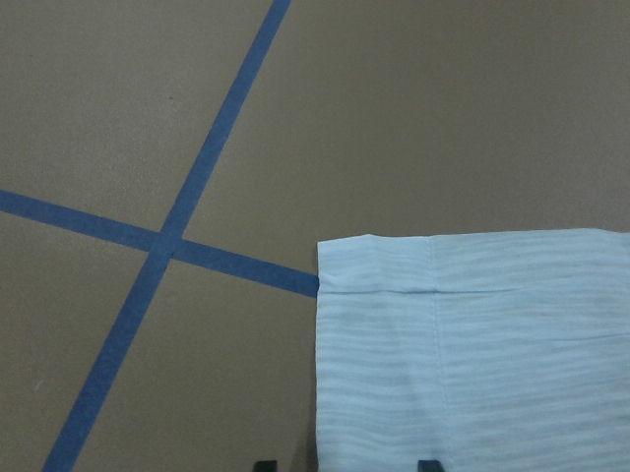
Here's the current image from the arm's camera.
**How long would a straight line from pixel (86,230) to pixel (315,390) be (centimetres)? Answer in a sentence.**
The distance is about 12.0 centimeters.

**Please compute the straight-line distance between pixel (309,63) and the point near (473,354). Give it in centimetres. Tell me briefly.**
Around 16.9 centimeters.

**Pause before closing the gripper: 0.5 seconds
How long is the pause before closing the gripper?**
0.5 seconds

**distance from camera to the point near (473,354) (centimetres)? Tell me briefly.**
Maybe 17.8 centimeters.

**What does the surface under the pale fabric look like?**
It is a plain brownish surface with dark blue lines that cross each other.

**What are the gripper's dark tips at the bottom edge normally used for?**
They are used for gripping and picking things up.

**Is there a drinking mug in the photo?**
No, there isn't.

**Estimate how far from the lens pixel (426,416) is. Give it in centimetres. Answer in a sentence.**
I'd say 16.7 centimeters.

